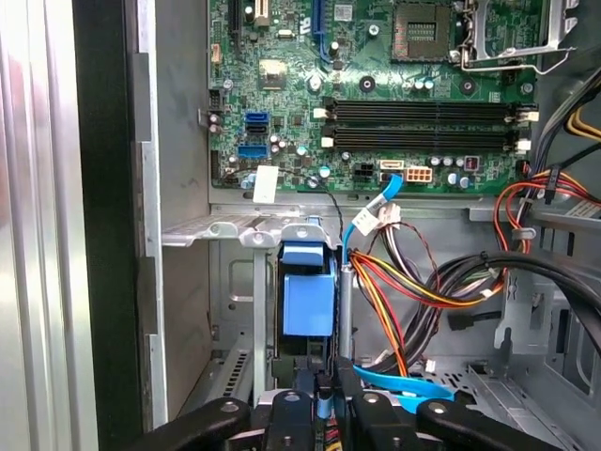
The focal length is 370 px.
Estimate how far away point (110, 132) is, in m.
0.134
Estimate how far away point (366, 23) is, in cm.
27.2
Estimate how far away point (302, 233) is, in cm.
15.2
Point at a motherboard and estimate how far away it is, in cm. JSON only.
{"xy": [345, 94], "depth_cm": 27.9}
